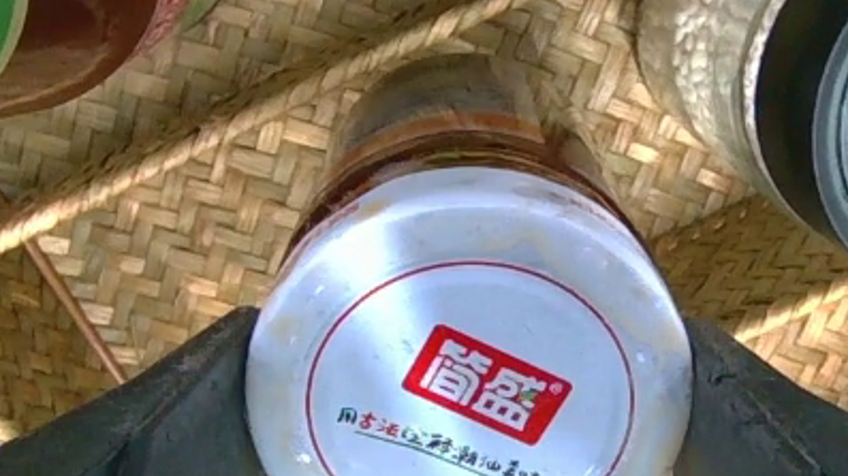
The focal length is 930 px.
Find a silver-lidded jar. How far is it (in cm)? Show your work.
Pixel: (470, 363)
Edge pixels: (290, 251), (686, 417)
Apparent span = √((686 − 290)² + (417 − 251)²) = 429 px
Real span ≈ 5.7 cm
Distance from the camera = focal length × real span / apparent span = 930 × 5.7 / 429 = 12.4 cm
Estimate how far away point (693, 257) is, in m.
0.240
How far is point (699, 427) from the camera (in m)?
0.120
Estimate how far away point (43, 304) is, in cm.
23.9
